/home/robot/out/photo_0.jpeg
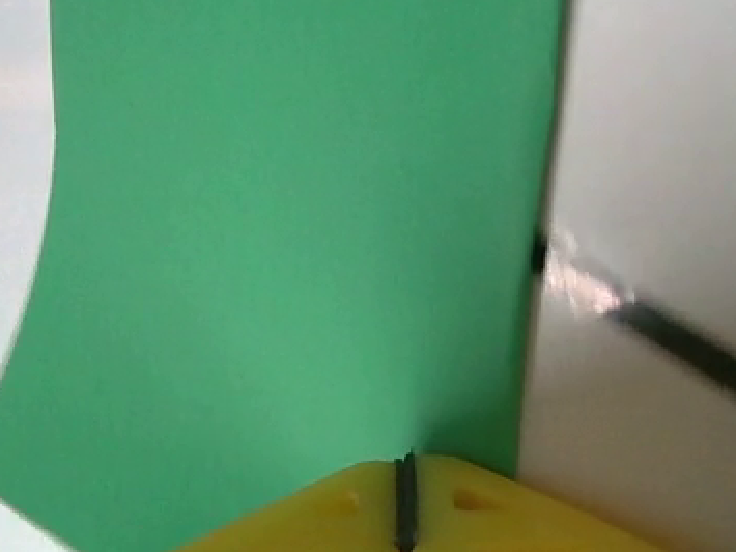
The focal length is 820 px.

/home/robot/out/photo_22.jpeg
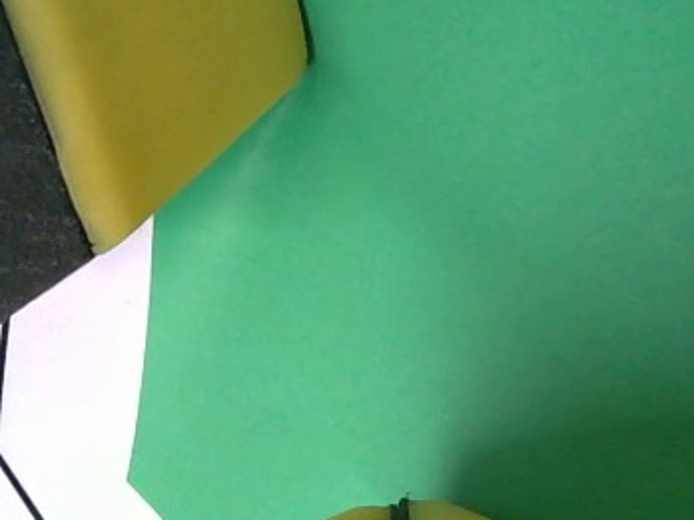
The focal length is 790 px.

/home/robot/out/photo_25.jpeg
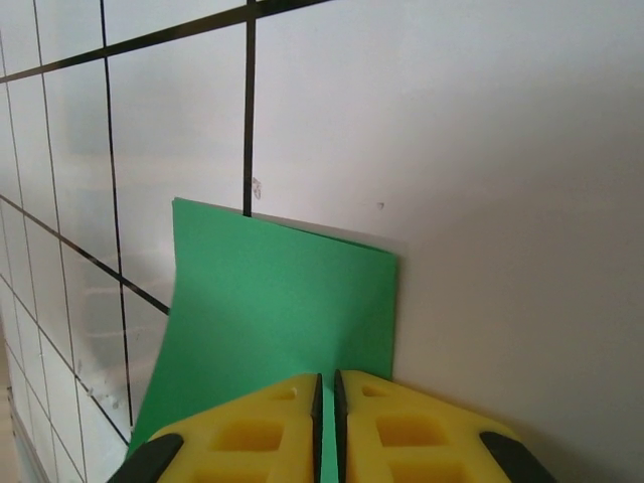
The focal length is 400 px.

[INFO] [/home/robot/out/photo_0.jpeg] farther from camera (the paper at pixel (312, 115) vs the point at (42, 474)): The point at (42, 474).
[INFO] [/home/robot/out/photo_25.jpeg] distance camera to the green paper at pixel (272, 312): 11.1 cm.
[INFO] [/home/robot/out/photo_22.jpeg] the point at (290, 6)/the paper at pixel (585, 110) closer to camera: The paper at pixel (585, 110).
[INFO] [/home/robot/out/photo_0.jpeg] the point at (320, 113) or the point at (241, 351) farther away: The point at (241, 351).
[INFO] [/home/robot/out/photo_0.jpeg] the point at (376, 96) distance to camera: 8.9 cm.
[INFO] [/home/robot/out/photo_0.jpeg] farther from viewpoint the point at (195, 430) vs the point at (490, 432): The point at (195, 430).
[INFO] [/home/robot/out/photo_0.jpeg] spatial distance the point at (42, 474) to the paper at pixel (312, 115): 11.8 cm.
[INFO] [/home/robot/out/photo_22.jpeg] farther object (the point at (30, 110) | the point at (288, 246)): The point at (288, 246).
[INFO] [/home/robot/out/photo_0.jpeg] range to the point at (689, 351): 7.2 cm.
